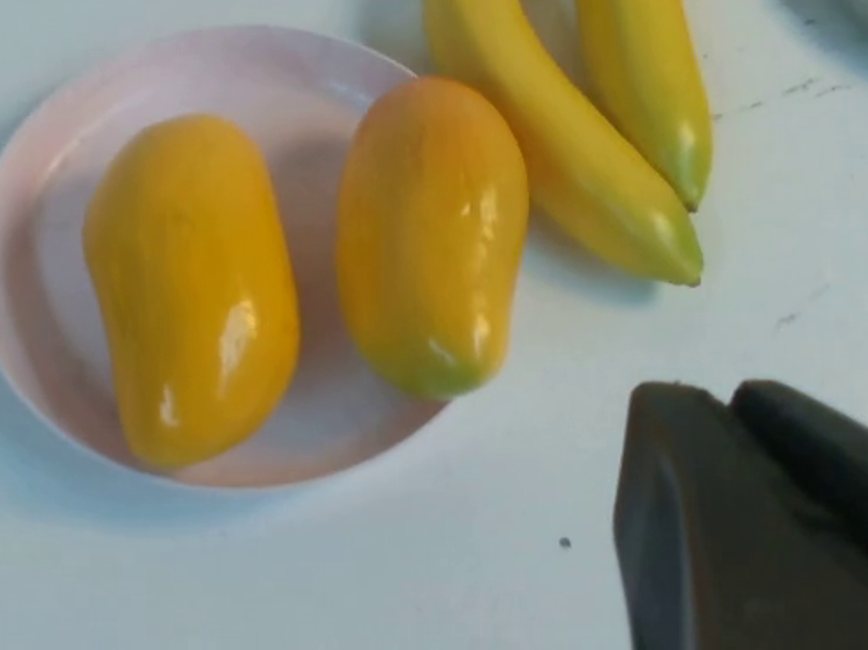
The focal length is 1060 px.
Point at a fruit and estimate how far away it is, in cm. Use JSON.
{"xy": [187, 259], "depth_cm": 31.4}
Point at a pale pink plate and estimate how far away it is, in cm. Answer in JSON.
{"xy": [292, 86], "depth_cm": 41.0}
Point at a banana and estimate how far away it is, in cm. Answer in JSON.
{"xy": [598, 188], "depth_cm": 35.4}
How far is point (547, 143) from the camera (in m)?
0.361
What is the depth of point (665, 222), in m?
0.349
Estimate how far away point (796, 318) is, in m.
0.366
